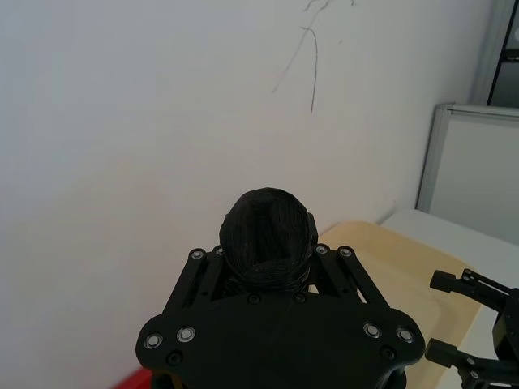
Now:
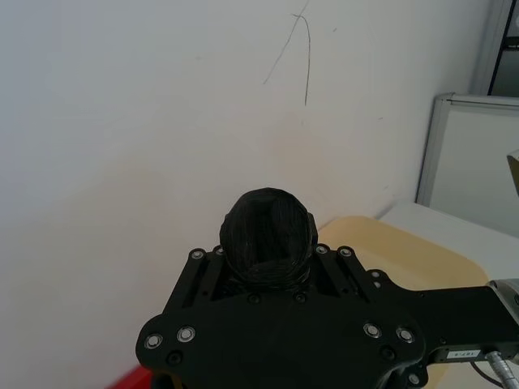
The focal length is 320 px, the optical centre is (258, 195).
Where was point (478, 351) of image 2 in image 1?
moved
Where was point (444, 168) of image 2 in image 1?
[444, 176]
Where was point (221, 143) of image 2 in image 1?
[231, 148]
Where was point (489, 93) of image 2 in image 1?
[488, 103]
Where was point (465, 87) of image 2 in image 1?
[464, 97]
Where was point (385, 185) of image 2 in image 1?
[386, 191]
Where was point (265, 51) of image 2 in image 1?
[275, 62]
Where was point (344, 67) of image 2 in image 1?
[348, 77]
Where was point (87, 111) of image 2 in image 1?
[110, 117]
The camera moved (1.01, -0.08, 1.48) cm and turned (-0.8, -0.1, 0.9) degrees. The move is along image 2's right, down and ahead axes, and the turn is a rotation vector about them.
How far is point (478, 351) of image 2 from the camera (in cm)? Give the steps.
In image 1: it moved, so can't triangulate
Depth ≈ 19.6 cm
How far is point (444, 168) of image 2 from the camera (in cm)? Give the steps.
In image 1: (444, 176)
Lens distortion: small
Corrected for the turn = (444, 176) rotated by (0.8, 0.1, -0.9) degrees = (445, 169)
Shift in x = 445 - 444 = 1 px, too small to triangulate
Depth ≈ 86.1 cm
